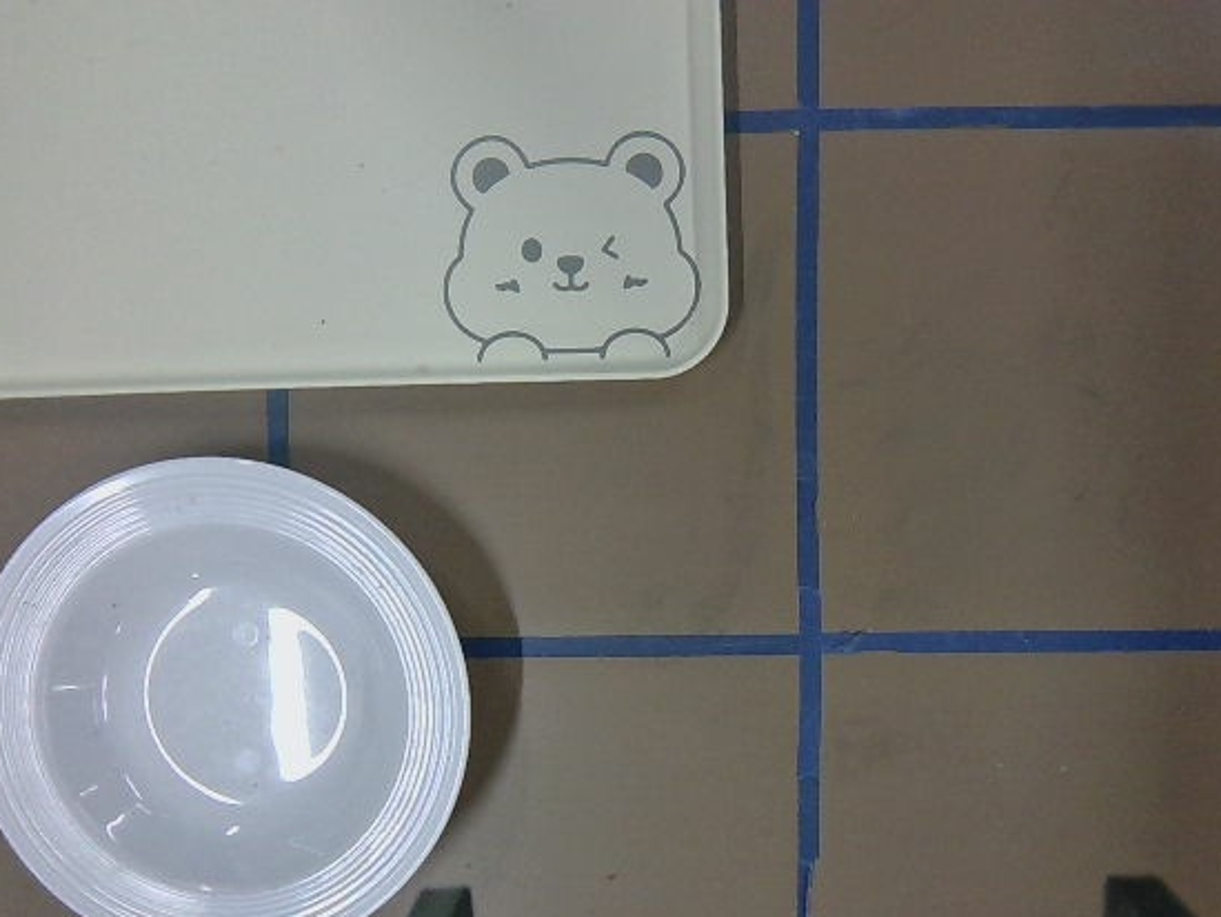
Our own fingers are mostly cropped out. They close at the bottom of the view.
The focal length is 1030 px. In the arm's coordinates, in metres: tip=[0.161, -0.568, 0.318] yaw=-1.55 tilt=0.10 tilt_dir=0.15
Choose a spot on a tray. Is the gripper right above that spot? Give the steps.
Tray: at (280, 194)
Going straight down, the gripper lands at: (745, 662)
Gap right in the picture ≈ -0.209 m
Gap up in the picture ≈ 0.218 m
Picture right, in the arm's axes = (cos(yaw), sin(yaw)) = (cos(-1.55), sin(-1.55)) = (0.021, -1.000)
Picture up, in the arm's axes = (-sin(yaw), cos(yaw)) = (1.000, 0.021)
Move = gap right × picture right + gap up × picture up = -0.209 × (0.021, -1.000) + 0.218 × (1.000, 0.021) = (0.214, 0.214) m
Target = tip + move = (0.161, -0.568) + (0.214, 0.214) = (0.375, -0.354) m
Distance to move = √(0.214² + 0.214²) = 0.303 m
Lined up (within 0.02 m)? 0.303 ≥ 0.02, so no
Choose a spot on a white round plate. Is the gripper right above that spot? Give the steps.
White round plate: at (229, 689)
Going straight down, the gripper lands at: (745, 662)
Gap right in the picture ≈ -0.241 m
Gap up in the picture ≈ -0.008 m
Picture right, in the arm's axes = (cos(yaw), sin(yaw)) = (cos(-1.55), sin(-1.55)) = (0.021, -1.000)
Picture up, in the arm's axes = (-sin(yaw), cos(yaw)) = (1.000, 0.021)
Move = gap right × picture right + gap up × picture up = -0.241 × (0.021, -1.000) + (-0.008) × (1.000, 0.021) = (-0.013, 0.241) m
Target = tip + move = (0.161, -0.568) + (-0.013, 0.241) = (0.148, -0.327) m
Distance to move = √((-0.013)² + 0.241²) = 0.241 m
Lined up (within 0.02 m)? 0.241 ≥ 0.02, so no
